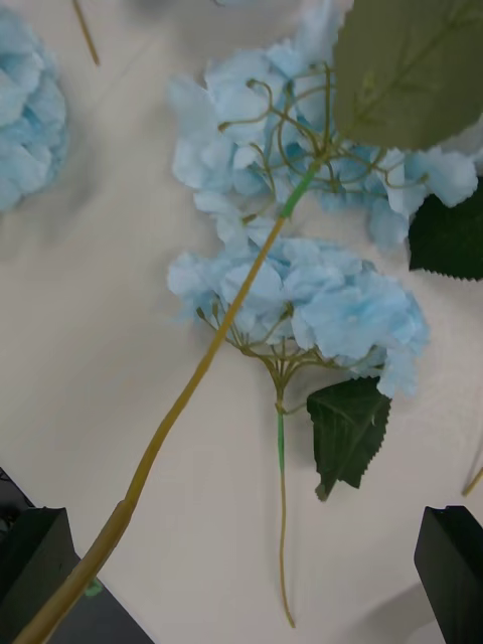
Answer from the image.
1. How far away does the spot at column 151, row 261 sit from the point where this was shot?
295 mm
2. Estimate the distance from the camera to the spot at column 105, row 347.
312 mm
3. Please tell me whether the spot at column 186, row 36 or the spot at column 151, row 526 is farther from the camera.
The spot at column 151, row 526
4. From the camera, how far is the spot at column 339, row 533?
302 mm
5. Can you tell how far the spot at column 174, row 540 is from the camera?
327 mm
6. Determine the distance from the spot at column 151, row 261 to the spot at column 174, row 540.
230 mm
